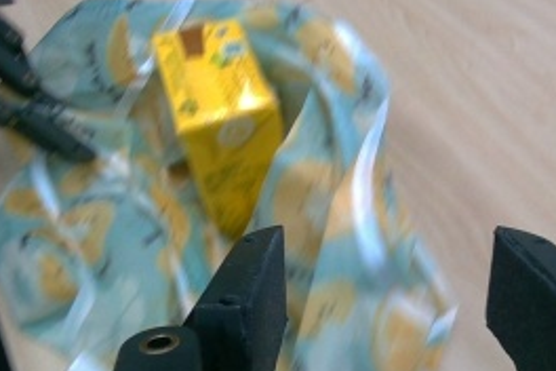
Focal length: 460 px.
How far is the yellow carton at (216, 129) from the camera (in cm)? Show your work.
Actual size ≈ 4.0 cm
Opposite edges: (181, 140), (278, 111)
Apparent size = √((278 - 181)² + (140 - 111)²) = 101 px
Depth = focal length × actual size / apparent size = 460 × 4.0 / 101 = 18.2 cm
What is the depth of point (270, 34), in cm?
21.9
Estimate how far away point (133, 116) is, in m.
0.264
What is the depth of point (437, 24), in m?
0.399
